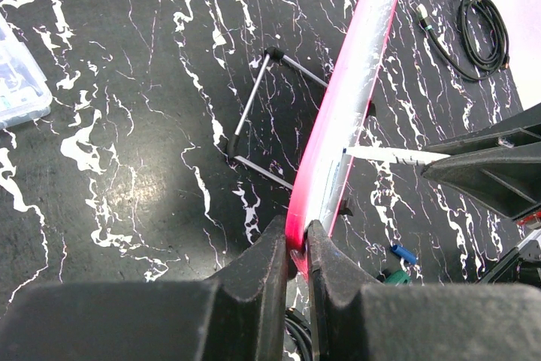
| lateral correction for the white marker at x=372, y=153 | right 0.050 m |
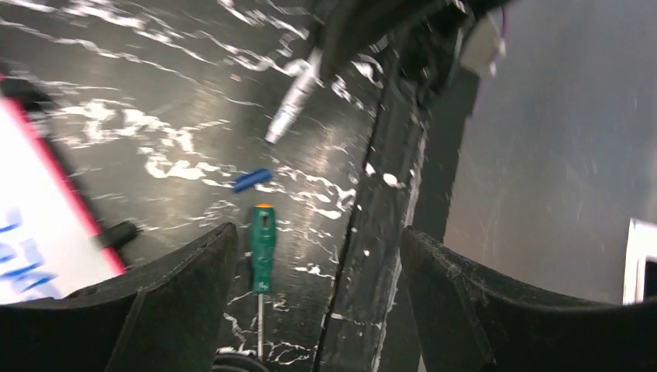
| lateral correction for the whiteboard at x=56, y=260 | left 0.200 m |
